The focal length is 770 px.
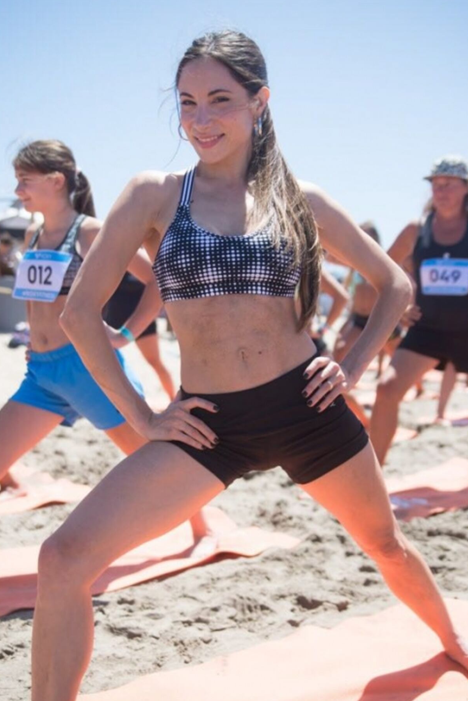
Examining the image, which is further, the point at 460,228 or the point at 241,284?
the point at 460,228

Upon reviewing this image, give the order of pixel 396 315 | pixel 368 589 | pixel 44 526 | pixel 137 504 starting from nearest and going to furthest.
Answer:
pixel 137 504 < pixel 396 315 < pixel 368 589 < pixel 44 526

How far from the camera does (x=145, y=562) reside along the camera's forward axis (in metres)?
4.12

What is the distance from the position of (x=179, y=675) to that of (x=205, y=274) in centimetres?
163

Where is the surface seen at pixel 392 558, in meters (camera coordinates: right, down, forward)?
(0.53, 0.69, 2.54)

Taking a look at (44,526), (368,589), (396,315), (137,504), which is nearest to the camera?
(137,504)

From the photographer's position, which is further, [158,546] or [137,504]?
[158,546]

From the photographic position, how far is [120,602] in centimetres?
361

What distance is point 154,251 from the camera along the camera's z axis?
7.77 feet

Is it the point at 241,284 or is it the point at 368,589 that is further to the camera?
the point at 368,589

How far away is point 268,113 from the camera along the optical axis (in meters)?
2.48

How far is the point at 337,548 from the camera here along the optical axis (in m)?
4.33

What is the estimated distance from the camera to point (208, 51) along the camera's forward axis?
7.55 feet

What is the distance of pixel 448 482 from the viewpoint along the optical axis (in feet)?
18.9

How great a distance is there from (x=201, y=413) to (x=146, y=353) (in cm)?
498

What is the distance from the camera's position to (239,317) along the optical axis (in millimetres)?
2228

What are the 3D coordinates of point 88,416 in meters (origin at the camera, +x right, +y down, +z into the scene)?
(-0.69, 0.31, 3.65)

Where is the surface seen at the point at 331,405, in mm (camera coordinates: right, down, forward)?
(300, 169, 2347)

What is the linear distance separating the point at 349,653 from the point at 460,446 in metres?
4.41

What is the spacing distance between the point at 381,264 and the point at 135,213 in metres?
0.83

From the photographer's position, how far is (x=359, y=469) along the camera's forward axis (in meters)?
2.37

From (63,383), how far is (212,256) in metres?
1.68

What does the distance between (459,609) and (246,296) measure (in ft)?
6.77
